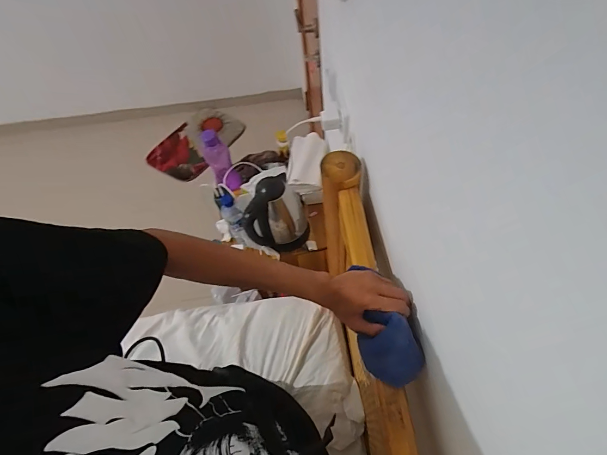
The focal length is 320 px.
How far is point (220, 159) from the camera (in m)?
1.053
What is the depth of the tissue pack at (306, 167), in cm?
109.7
